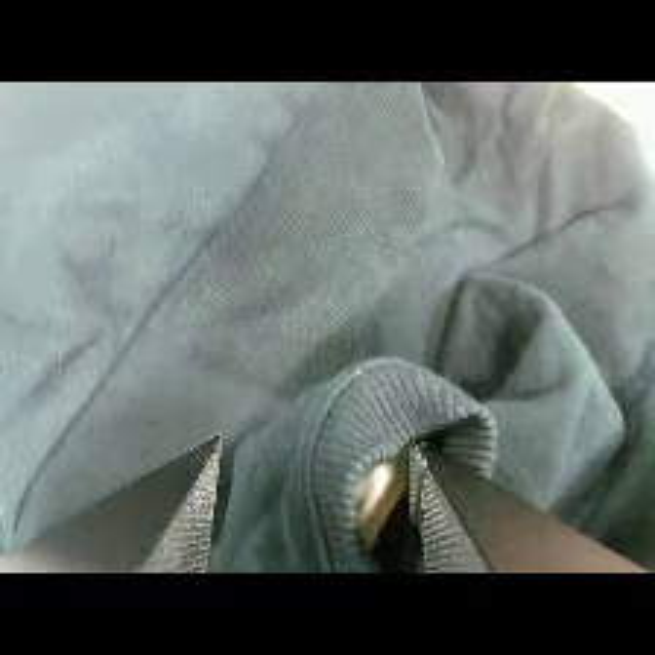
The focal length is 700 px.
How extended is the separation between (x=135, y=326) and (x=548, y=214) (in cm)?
15.3

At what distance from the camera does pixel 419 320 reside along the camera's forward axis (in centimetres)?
23.3

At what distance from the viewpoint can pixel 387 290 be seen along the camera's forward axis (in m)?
0.231

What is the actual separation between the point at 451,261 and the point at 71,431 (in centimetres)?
13.4

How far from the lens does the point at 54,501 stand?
0.187 metres

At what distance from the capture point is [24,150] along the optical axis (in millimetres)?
199

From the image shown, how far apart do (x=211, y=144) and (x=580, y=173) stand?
140 mm

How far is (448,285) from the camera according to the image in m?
0.238

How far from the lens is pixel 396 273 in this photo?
23.3 cm

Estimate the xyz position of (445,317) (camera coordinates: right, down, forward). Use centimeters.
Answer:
(4.7, -0.8, 23.4)

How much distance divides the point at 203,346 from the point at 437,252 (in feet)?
0.290

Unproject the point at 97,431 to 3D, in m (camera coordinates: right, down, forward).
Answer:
(-0.057, 0.025, 0.192)

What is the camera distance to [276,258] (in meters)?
0.216

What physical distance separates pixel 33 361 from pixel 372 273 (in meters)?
0.106

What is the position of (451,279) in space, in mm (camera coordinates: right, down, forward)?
(50, -21, 239)

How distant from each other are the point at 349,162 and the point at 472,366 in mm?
78

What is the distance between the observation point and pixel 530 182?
0.843 feet

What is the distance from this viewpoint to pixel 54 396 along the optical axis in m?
0.190
